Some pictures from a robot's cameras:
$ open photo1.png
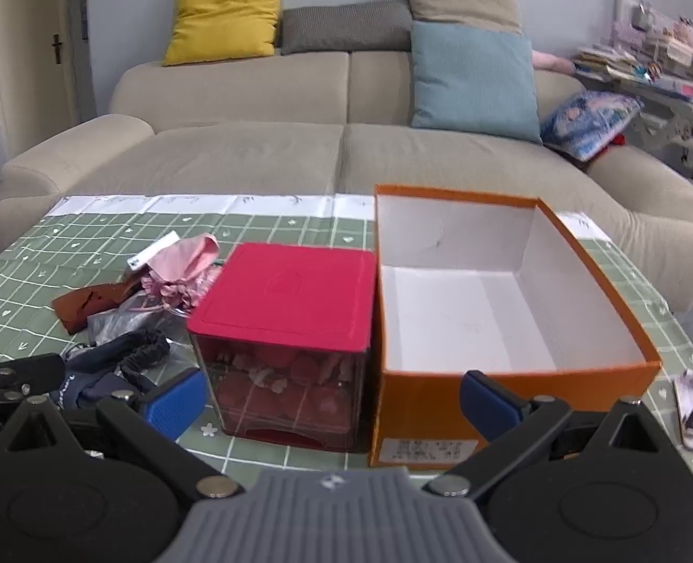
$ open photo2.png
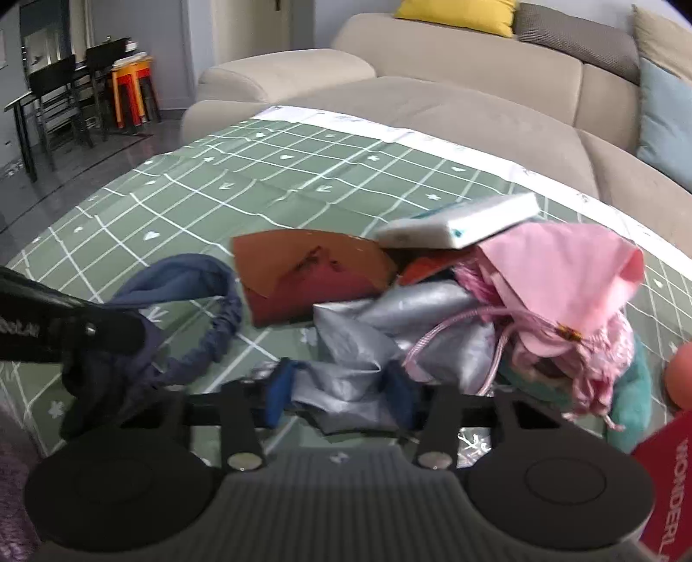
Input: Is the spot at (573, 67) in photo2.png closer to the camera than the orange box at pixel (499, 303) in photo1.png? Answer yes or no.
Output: no
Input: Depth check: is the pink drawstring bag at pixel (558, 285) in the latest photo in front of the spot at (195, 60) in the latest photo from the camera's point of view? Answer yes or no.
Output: yes
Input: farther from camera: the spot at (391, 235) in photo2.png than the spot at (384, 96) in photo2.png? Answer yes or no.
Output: no
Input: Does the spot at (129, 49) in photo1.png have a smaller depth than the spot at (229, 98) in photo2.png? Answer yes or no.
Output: no
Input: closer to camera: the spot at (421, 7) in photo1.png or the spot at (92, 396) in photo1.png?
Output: spot at (92, 396) in photo1.png
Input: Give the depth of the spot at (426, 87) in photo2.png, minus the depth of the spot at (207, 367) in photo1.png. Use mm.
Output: 472
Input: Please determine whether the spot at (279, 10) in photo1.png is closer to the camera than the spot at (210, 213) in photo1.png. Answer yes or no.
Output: no
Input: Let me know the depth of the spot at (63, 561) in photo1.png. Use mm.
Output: 34
